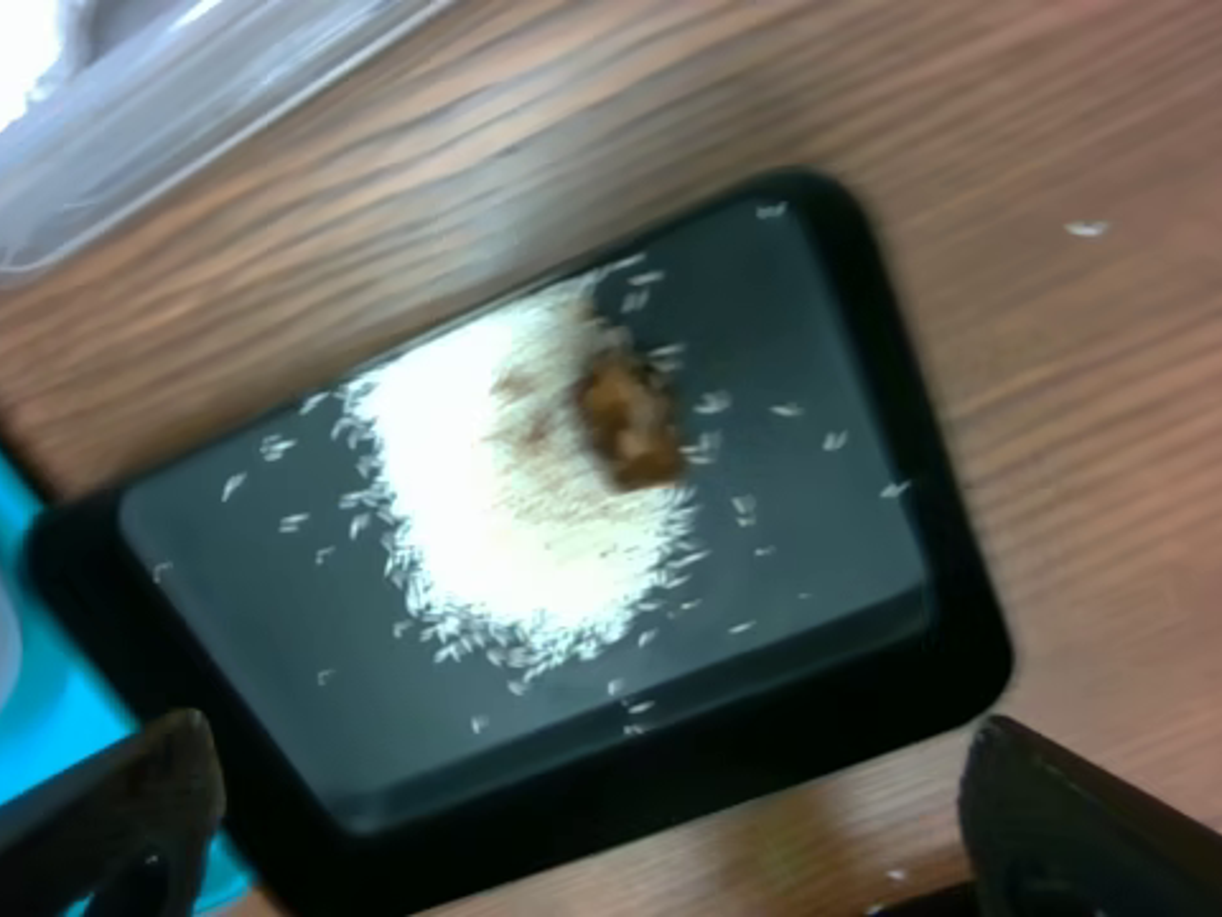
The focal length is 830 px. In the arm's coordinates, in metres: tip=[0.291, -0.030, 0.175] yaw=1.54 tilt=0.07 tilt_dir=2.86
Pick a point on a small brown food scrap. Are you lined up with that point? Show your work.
Small brown food scrap: at (625, 403)
Going straight down, the gripper lands at: (580, 371)
Offset right in the picture ≈ 0.013 m
Offset up in the picture ≈ -0.008 m
Picture right, in the arm's axes = (cos(yaw), sin(yaw)) = (cos(1.54), sin(1.54)) = (0.031, 1.000)
Picture up, in the arm's axes = (-sin(yaw), cos(yaw)) = (-1.000, 0.031)
Move = offset right × picture right + offset up × picture up = 0.013 × (0.031, 1.000) + (-0.008) × (-1.000, 0.031) = (0.008, 0.013) m
Goal = tip + move = (0.291, -0.030) + (0.008, 0.013) = (0.299, -0.017) m
Distance to move = √(0.008² + 0.013²) = 0.015 m
Lined up (within 0.02 m)? 0.015 < 0.02, so yes
